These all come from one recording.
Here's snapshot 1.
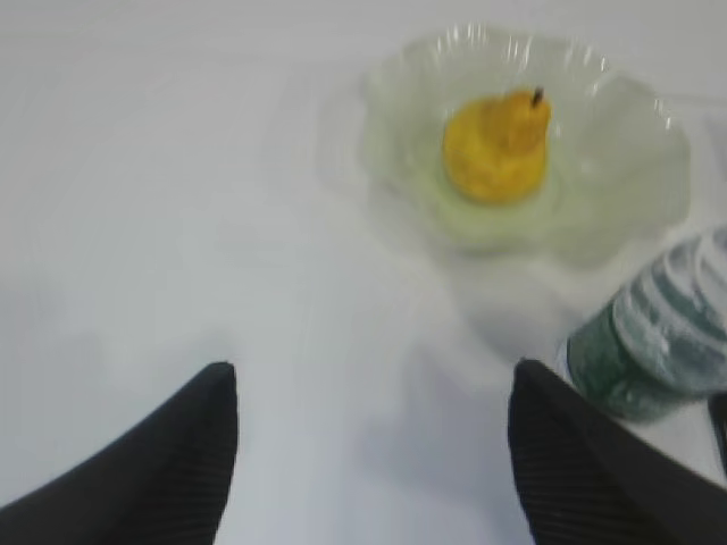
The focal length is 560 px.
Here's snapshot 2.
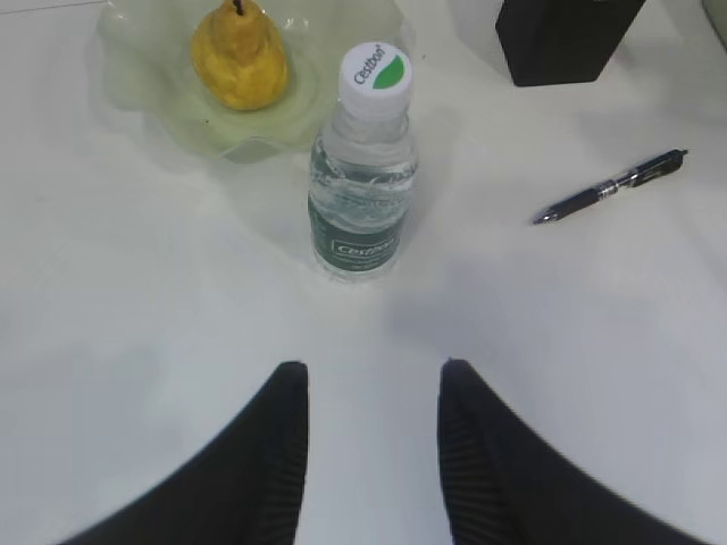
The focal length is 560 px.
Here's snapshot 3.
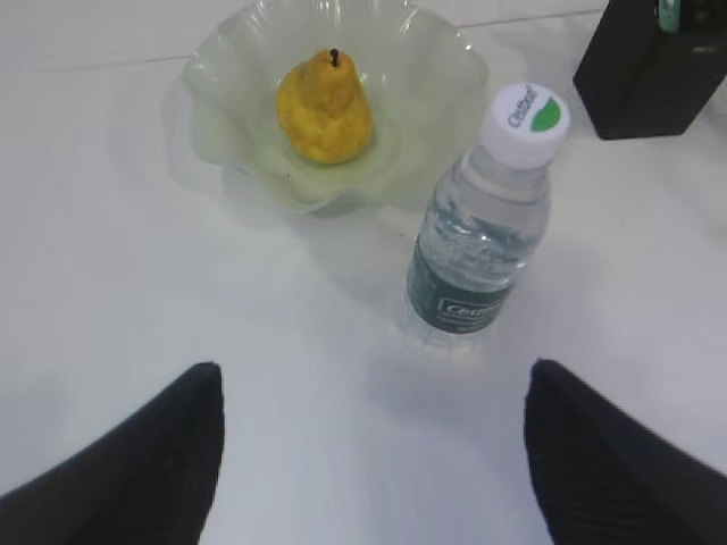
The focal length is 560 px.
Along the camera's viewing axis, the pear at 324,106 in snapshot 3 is 37 centimetres out.
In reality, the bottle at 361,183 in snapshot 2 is 5 centimetres wide.
